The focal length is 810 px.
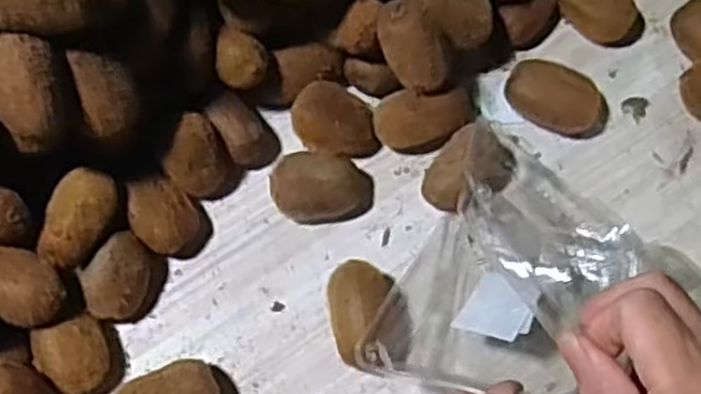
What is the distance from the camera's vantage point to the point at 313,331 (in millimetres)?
524

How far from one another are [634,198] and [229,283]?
29.1 centimetres

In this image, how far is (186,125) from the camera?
52.4 centimetres

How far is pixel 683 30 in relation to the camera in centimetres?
61.8

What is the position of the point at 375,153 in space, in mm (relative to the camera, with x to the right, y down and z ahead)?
(17, -30, 576)

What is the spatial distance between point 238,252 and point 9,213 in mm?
149

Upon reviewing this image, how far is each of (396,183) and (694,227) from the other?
0.687 ft

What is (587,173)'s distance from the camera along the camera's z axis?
58.5cm

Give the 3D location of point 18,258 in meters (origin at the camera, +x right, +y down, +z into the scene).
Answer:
(-0.198, 0.038, 0.476)

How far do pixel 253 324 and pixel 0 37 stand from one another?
0.750 ft

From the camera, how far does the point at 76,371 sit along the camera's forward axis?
0.477 meters

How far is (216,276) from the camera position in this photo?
21.23 inches

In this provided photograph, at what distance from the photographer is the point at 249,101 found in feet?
1.855

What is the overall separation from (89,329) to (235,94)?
0.184 metres

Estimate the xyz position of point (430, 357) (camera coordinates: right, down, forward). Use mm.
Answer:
(51, 106, 524)

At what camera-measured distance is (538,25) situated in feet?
2.040

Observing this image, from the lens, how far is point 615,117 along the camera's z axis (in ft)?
1.979

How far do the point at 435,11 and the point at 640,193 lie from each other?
0.195 m
